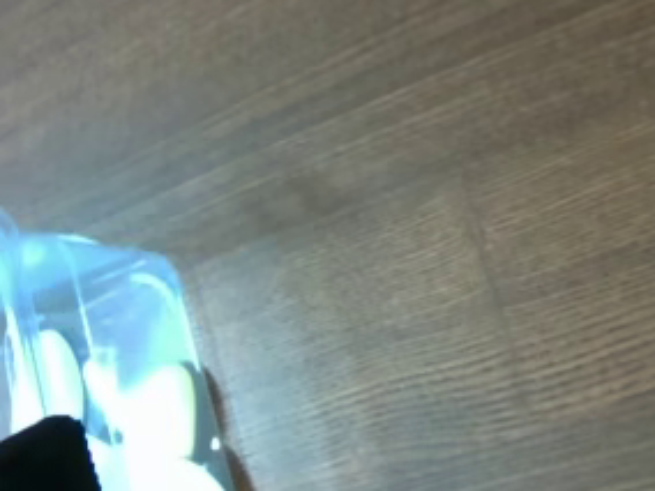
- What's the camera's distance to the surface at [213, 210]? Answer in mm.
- Looks like 353 millimeters.
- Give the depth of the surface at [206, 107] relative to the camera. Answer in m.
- About 0.358 meters from the camera.
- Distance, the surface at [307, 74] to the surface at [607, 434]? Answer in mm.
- About 194 millimeters apart.
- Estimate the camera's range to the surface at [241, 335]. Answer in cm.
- I'd estimate 34.1 centimeters.
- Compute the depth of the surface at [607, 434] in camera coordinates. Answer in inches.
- It's 10.4 inches away.
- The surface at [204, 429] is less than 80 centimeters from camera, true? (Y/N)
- Y
